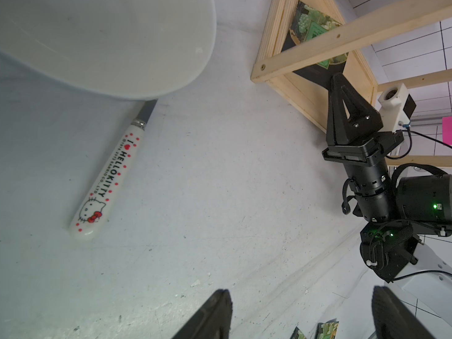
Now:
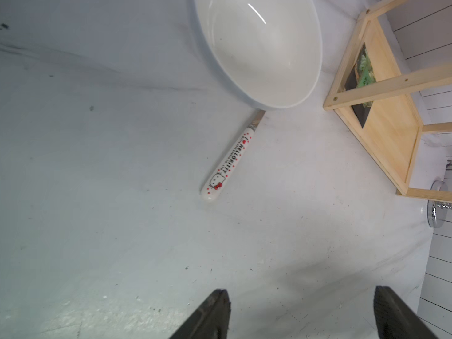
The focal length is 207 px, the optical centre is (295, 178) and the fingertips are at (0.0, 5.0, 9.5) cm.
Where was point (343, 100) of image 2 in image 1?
[273, 68]
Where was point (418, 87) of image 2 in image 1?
[354, 45]
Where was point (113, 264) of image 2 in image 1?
out of view
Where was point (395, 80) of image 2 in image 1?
[325, 37]
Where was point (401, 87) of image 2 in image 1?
[334, 46]
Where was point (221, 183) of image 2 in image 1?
[100, 211]
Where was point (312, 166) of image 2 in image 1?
[247, 155]
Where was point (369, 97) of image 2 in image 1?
[300, 62]
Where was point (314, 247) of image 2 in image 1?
[266, 245]
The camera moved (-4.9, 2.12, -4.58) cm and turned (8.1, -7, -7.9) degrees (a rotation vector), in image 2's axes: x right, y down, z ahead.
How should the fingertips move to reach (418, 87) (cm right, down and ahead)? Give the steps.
In image 1: (354, 45)
Lens distortion: small
Without the rotation = (354, 45) rotated by (-8.1, 7, 7.9) degrees = (392, 89)
Shift in x = 392 - 418 = -26 px
Pixels from centre = 392 - 295 = 97 px
Depth = (focal length · move right - pixels from centre · move ahead) / shift = (207 · (-4.9) - 97 · (-4.58)) / (-26) = (-1014.3 - (-444.26)) / (-26) = -570.04 / (-26) = 21.9 cm
Right of the camera ≈ 13.0 cm
Down from the camera ≈ -9.0 cm
Offset = (right, down, depth) - fingertips = (13.0, -9.0, 21.9) - (0.0, 5.0, 9.5) = (13.0, -14.0, 12.4) cm
Between the fingers? no
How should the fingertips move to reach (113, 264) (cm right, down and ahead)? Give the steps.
In image 1: out of view, so can't triangulate
Estimated depth ≈ 16.0 cm
Right of the camera ≈ -14.1 cm
Down from the camera ≈ 6.2 cm
Offset = (right, down, depth) - fingertips = (-14.1, 6.2, 16.0) - (0.0, 5.0, 9.5) = (-14.1, 1.2, 6.5) cm
Between the fingers? no
